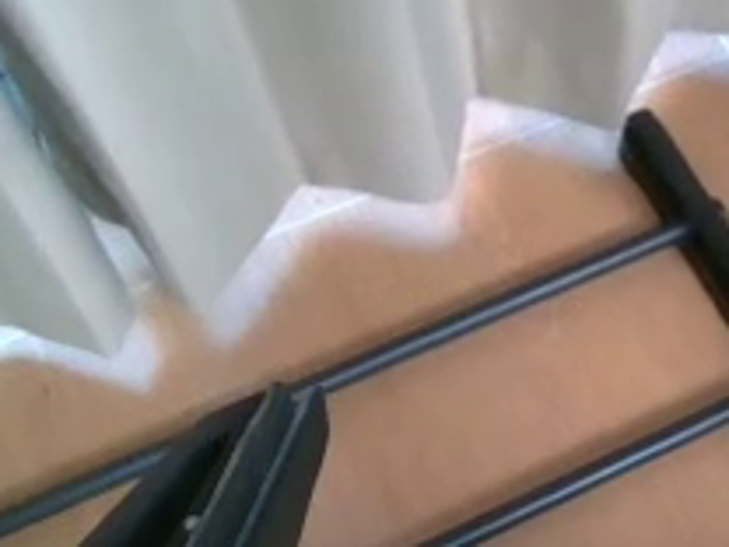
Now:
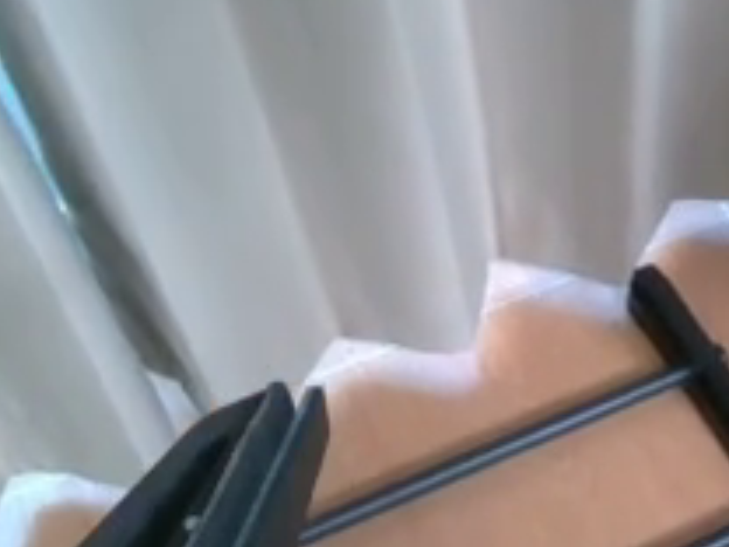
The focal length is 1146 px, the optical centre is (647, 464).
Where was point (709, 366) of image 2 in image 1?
[707, 224]
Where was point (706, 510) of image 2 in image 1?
[701, 381]
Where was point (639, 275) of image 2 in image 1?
[632, 120]
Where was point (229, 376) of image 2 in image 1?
[181, 227]
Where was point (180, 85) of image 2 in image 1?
out of view
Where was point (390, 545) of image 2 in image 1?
[366, 415]
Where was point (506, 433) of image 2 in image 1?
[488, 293]
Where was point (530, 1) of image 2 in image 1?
out of view
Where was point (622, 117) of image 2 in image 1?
out of view
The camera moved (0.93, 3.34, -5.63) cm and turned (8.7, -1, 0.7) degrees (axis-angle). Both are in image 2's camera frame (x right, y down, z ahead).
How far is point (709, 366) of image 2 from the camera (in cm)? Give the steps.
Match in image 1: (707, 224)
Lens distortion: small
With the camera's turn undone = (707, 224) rotated by (-8.7, 1, -0.7) degrees = (724, 400)
Shift in y = 400 − 366 = 34 px
Pixels from centre = 400 − 464 = -64 px
Depth = (focal length × move down − pixels from centre × move ahead) / shift = (1146 × 3.34 − (-64) × (-5.63)) / 34 = (3827.64 − 360.32) / 34 = 3467.32 / 34 = 102.0 cm
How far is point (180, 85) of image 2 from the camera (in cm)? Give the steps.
Match in image 1: out of view, so can't triangulate
Depth ≈ 71.8 cm
